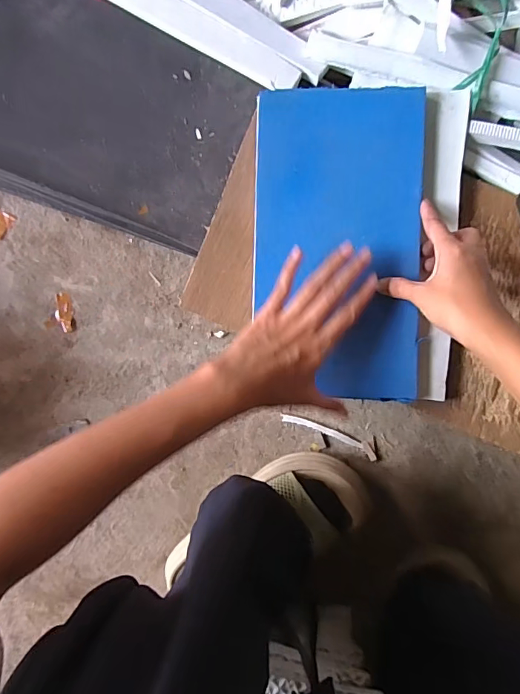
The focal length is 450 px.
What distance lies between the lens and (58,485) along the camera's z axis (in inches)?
10.84

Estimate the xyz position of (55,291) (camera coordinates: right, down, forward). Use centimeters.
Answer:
(-24.7, -6.8, 53.1)

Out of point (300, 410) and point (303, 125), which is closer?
point (303, 125)

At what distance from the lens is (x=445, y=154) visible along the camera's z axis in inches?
16.35

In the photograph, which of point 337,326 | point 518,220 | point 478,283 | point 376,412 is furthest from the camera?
point 376,412

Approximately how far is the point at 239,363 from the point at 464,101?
12.65 inches

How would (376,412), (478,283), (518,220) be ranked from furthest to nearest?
(376,412), (518,220), (478,283)

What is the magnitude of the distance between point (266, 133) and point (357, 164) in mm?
89

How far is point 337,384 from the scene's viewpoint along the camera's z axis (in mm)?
417

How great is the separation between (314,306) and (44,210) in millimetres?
360

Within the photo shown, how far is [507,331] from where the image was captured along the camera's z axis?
12.09 inches

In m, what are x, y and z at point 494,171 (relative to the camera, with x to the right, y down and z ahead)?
(0.224, -0.168, 0.427)

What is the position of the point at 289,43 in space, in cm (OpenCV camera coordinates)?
(2.9, -29.8, 42.7)

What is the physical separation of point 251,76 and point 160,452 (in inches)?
14.57

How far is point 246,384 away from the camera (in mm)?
346

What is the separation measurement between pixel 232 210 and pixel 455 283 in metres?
0.223

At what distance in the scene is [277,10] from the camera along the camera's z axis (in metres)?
0.441

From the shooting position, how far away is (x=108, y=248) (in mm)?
522

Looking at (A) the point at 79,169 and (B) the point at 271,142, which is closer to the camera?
(B) the point at 271,142

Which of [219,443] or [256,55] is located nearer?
[256,55]

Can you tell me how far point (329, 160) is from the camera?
0.414 m

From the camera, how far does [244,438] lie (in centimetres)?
52.8

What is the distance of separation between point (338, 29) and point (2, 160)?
372 millimetres
